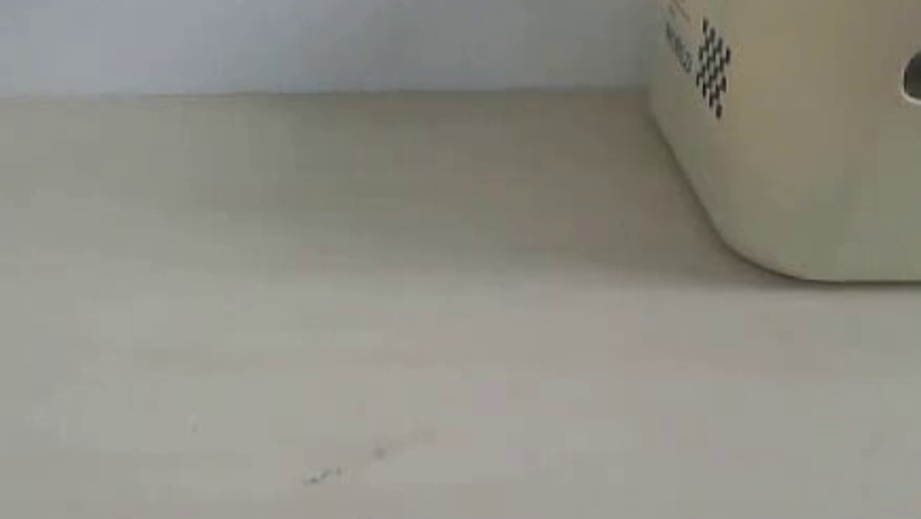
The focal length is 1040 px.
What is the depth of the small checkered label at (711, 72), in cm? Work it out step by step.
True size ≈ 3.4 cm
Edges: (707, 105), (718, 31)
Size in pixels = sqrt((718 - 707)^2 + (105 - 31)^2) = 75 px
Depth = focal length * true size / size in pixels = 1040 * 3.4 / 75 = 47.1 cm
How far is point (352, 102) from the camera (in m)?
0.652
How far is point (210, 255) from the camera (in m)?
0.506
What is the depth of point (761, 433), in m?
0.395
